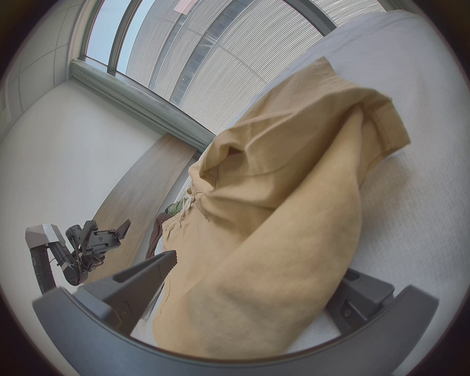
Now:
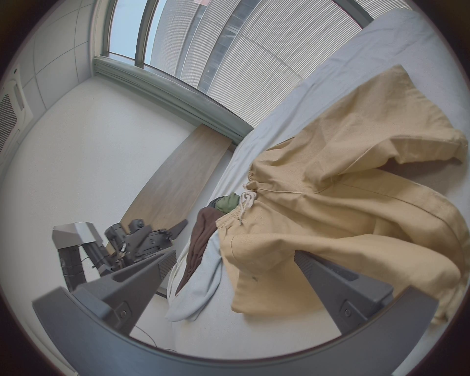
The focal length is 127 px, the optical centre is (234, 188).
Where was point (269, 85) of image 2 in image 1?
[230, 96]
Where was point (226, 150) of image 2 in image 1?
[191, 158]
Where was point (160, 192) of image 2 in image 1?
[123, 201]
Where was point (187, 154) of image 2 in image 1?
[150, 163]
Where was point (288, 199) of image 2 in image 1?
[198, 198]
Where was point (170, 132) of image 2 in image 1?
[136, 141]
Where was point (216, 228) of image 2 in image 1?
[162, 230]
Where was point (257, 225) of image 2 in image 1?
[190, 225]
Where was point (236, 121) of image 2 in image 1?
[199, 130]
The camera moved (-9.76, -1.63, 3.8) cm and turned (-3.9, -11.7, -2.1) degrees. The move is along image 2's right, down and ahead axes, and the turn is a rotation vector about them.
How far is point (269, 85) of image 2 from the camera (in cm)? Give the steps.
Same point in image 1: (230, 96)
Lens distortion: too large to triangulate
Depth ≈ 81.3 cm
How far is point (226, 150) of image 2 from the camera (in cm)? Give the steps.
Same point in image 1: (191, 158)
Lens distortion: small
With the camera's turn undone = (191, 158) rotated by (3.9, 11.7, 2.1) degrees = (219, 149)
Shift in x = 219 − 226 = -7 px, too small to triangulate
Depth ≈ 127.1 cm
